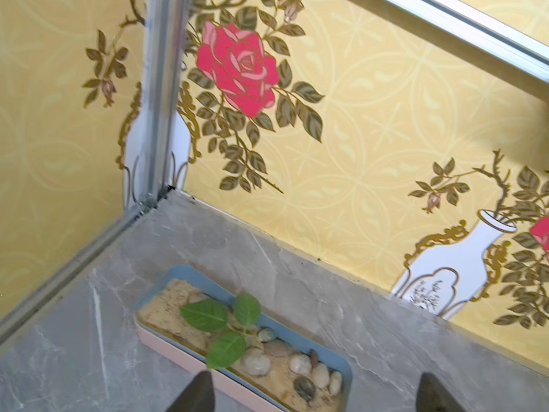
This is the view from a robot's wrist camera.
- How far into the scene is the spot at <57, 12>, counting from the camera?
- 32.4 centimetres
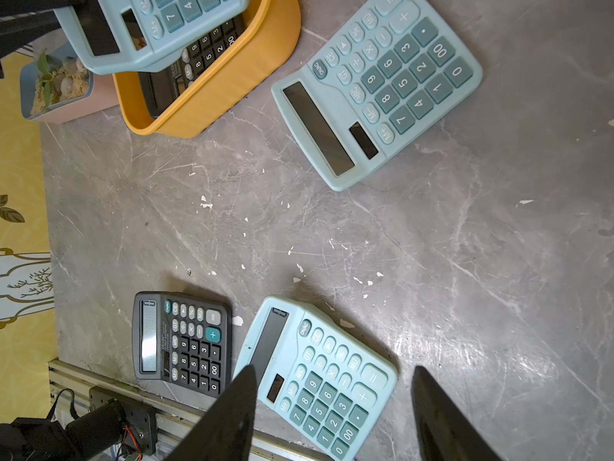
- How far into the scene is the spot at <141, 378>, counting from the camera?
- 38.8 centimetres
